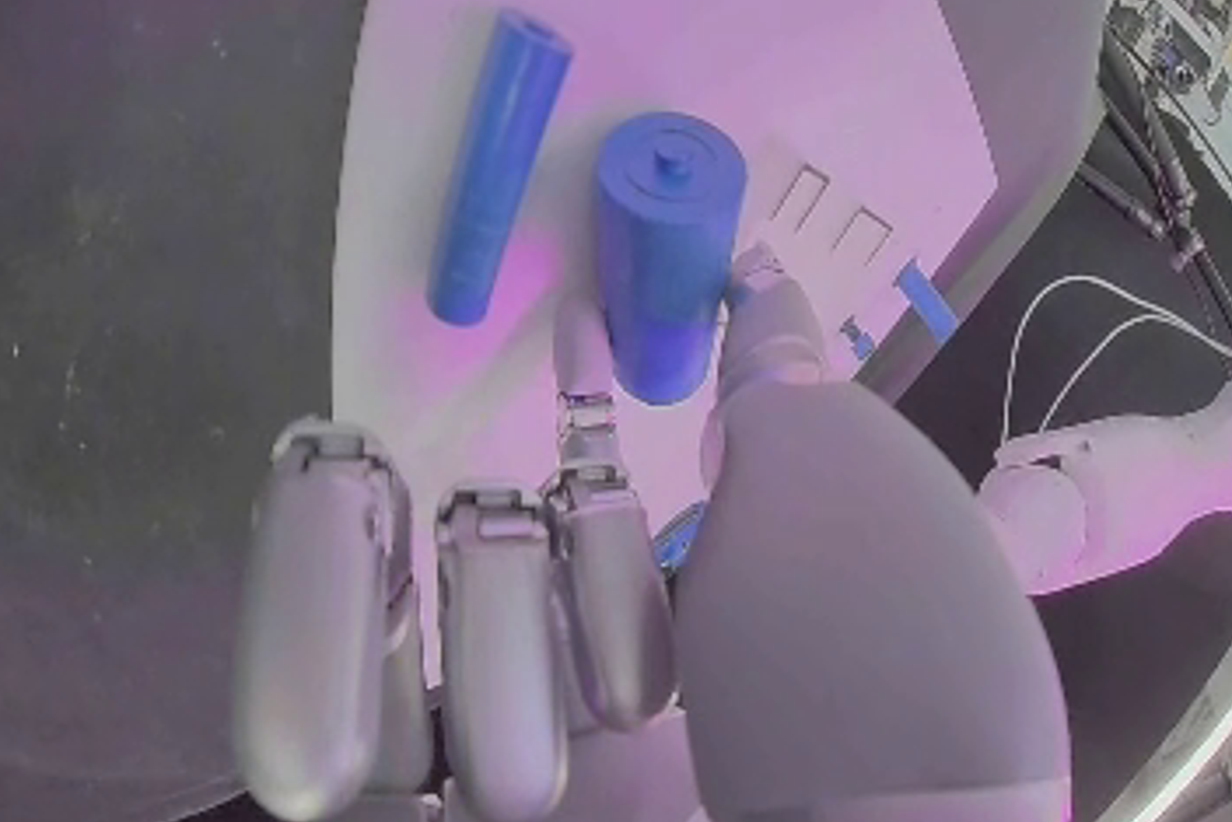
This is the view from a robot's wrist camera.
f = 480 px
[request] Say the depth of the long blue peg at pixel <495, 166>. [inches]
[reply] 2.8 inches.
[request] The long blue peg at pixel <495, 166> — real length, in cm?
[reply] 4.8 centimeters.
